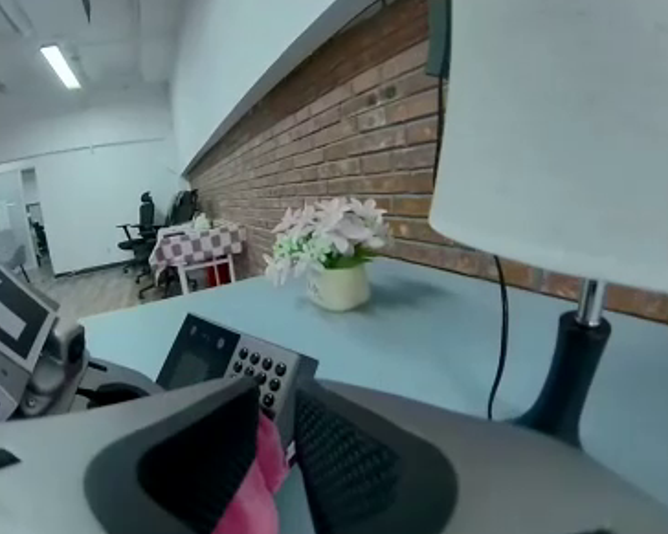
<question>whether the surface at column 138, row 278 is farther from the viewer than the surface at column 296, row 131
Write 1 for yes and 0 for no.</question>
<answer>1</answer>
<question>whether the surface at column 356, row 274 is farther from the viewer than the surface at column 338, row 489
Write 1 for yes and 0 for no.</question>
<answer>1</answer>
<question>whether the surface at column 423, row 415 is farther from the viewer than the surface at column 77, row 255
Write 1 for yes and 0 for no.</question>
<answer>0</answer>
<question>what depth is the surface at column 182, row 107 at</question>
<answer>233.0 cm</answer>
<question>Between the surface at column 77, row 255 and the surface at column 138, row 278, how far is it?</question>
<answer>149.2 cm</answer>
